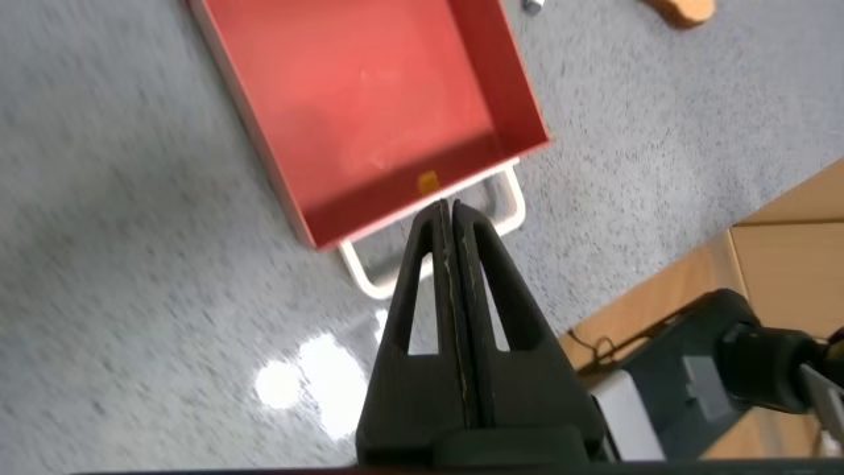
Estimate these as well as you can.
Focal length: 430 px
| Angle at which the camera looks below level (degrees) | 66° |
